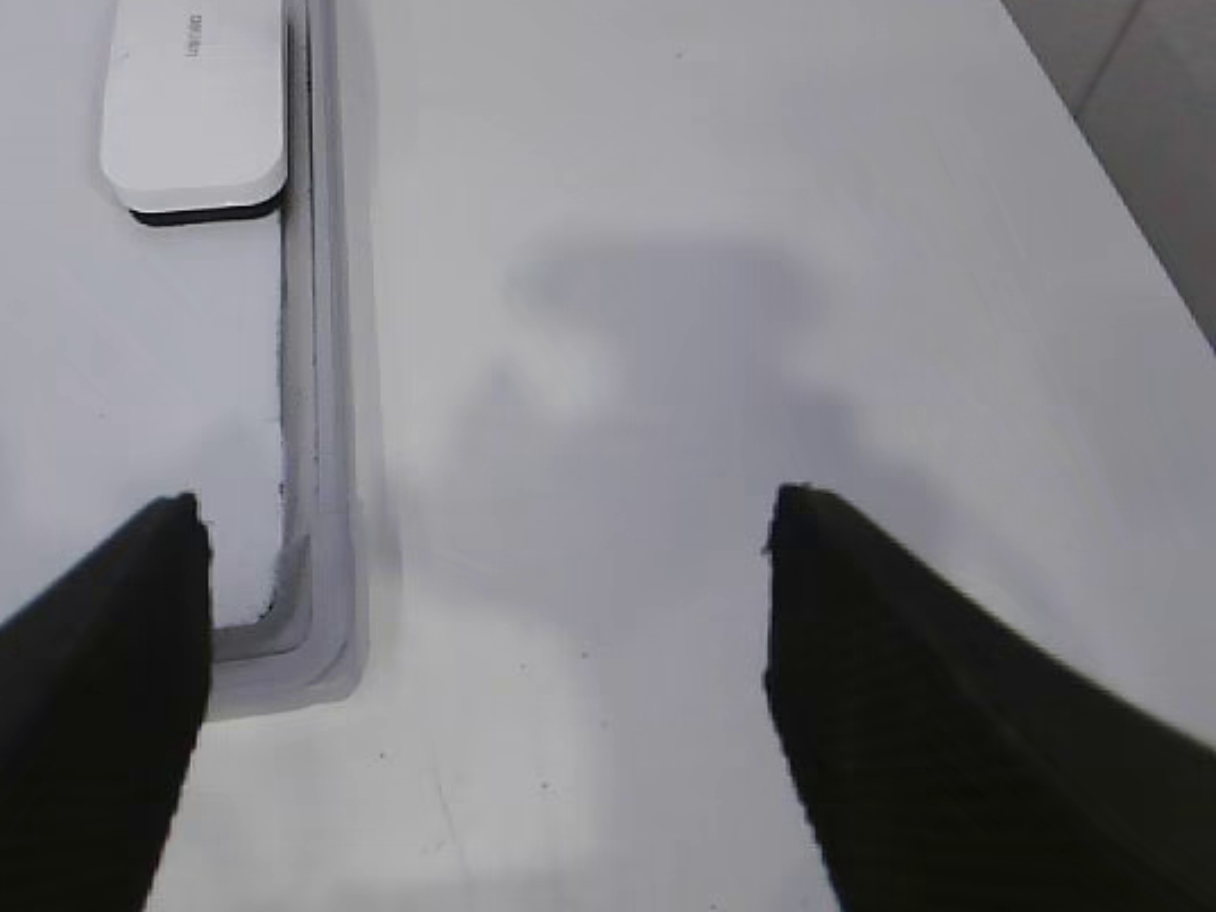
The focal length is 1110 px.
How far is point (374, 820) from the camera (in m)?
0.286
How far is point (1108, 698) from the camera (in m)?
0.080
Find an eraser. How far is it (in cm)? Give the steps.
Pixel: (200, 80)
Opposite edges: (106, 87), (285, 84)
Span in the image = √((285 - 106)² + (87 - 84)²) = 179 px
Real span ≈ 6.2 cm
Depth = focal length × real span / span in the image = 1110 × 6.2 / 179 = 38.4 cm
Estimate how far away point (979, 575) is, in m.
0.325
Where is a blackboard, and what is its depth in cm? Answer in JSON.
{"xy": [322, 607], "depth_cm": 30.3}
